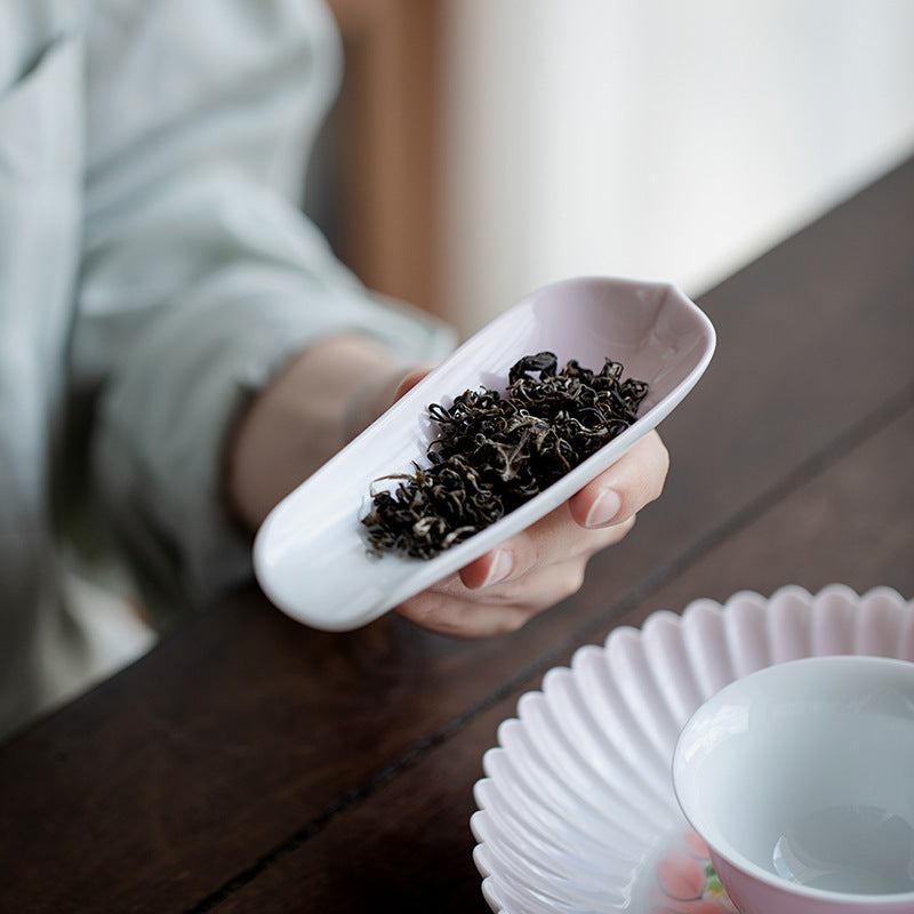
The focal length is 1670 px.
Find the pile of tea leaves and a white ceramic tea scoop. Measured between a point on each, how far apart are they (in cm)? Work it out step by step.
Pile of tea leaves: pixel (502, 453), depth ≈ 43.2 cm
White ceramic tea scoop: pixel (401, 437), depth ≈ 44.9 cm
Offset across the image ≈ 2.7 cm
Depth offset = 44.9 - 43.2 = 1.7 cm
Total distance = √(offset across the image² + depth offset²) = √(2.7² + 1.7²) = 3.2 cm
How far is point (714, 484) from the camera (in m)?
0.573
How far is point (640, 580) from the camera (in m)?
0.536
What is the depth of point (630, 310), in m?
0.473
